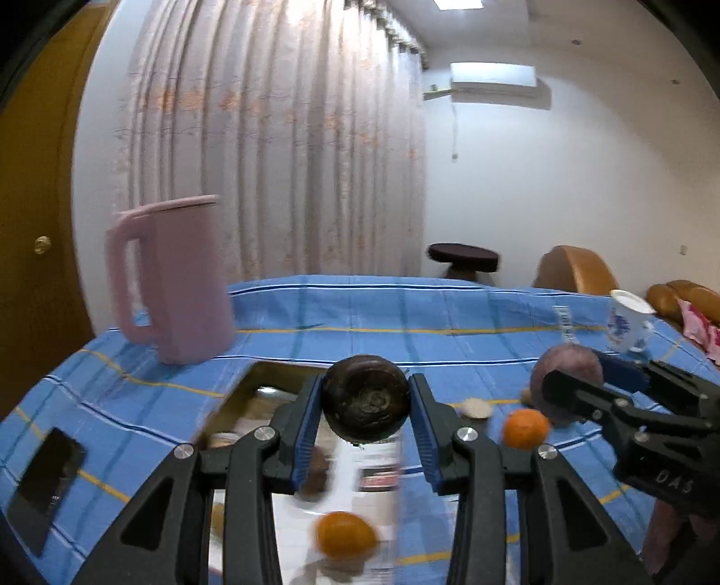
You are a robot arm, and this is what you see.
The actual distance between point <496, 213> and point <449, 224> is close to 0.5 m.
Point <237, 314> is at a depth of 0.4 m.
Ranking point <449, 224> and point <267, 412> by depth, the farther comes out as point <449, 224>.
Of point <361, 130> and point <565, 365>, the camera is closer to point <565, 365>.
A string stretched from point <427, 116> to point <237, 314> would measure 2.7 m.
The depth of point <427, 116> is 2.2 m.
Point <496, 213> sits 2.3 m from the camera.
